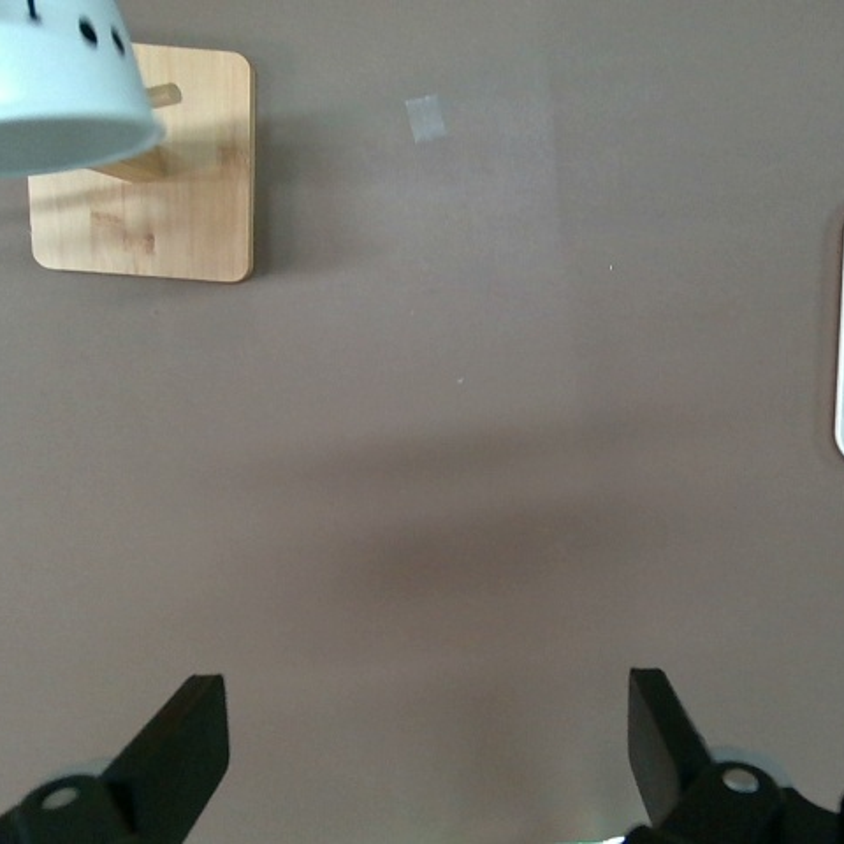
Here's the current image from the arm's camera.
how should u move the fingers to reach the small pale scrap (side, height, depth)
I'd say 1.1 in to the left, 10.4 in up and 13.8 in forward.
